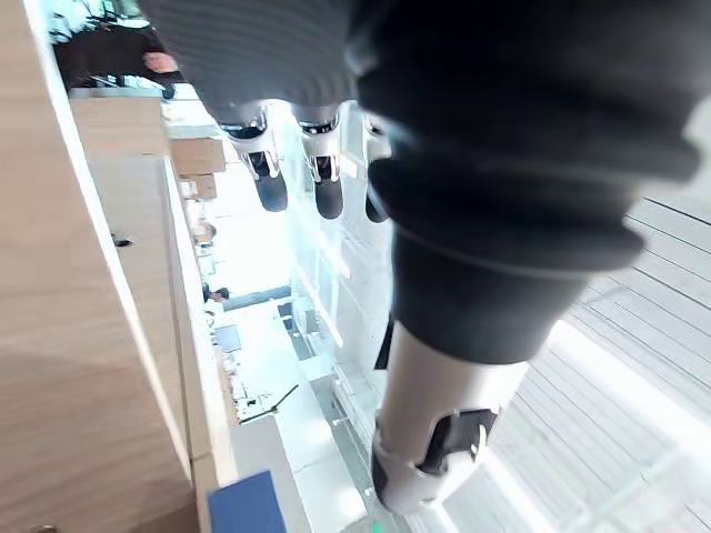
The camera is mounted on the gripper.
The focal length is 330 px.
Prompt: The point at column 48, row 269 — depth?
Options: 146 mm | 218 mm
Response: 146 mm

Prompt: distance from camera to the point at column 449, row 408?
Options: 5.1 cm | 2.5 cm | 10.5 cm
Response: 10.5 cm

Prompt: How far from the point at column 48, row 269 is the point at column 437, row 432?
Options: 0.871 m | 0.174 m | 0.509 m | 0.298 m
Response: 0.174 m

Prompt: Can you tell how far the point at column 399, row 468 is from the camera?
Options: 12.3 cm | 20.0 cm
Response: 12.3 cm

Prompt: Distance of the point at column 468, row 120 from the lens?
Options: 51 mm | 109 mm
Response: 51 mm

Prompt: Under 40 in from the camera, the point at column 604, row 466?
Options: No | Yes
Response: No

